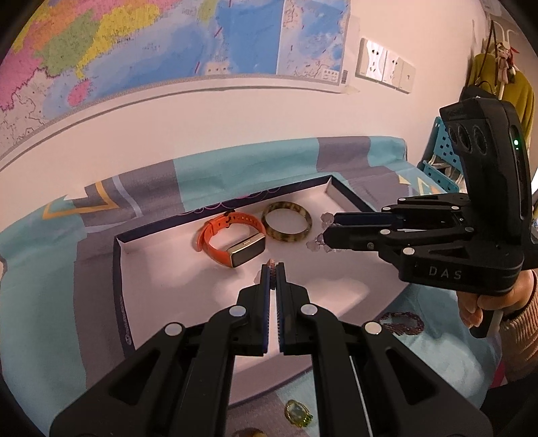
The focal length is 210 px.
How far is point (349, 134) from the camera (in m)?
0.408
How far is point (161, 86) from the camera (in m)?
0.193
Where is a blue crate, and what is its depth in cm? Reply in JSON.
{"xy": [445, 182], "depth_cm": 62.9}
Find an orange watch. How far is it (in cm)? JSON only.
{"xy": [241, 252], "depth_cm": 19.4}
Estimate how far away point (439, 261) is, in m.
0.076
